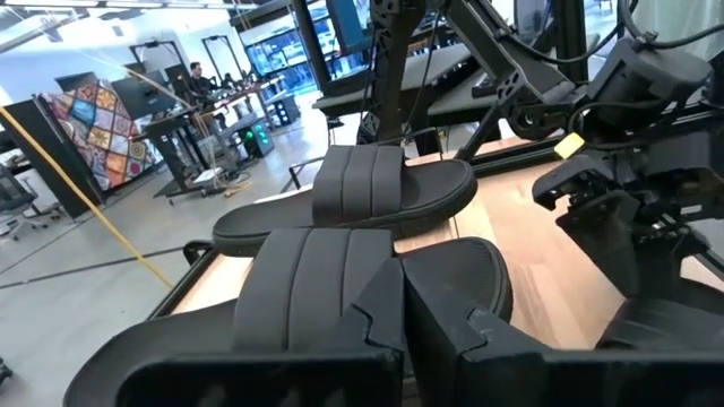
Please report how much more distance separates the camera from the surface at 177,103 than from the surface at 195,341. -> 174.7 inches
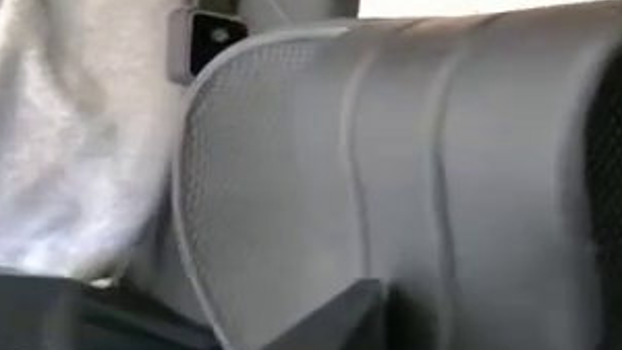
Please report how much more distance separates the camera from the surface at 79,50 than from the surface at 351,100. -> 13.6 inches
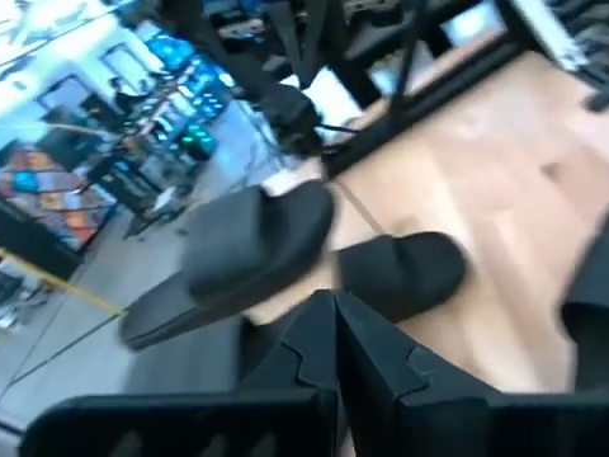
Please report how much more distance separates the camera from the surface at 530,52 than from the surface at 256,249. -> 11.6 inches
